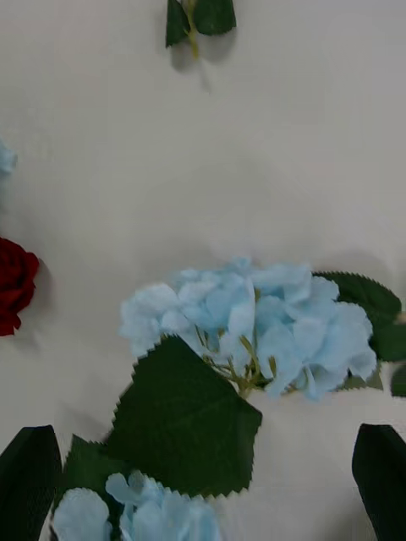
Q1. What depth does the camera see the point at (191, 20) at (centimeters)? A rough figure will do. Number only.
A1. 25

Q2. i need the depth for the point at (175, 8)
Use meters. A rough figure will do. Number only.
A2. 0.24

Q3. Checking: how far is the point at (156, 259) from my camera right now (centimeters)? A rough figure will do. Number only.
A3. 28

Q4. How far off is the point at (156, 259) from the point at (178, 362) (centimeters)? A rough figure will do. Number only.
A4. 12

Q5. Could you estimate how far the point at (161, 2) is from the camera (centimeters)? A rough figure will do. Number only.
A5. 27

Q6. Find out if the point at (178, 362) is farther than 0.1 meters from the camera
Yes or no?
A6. yes

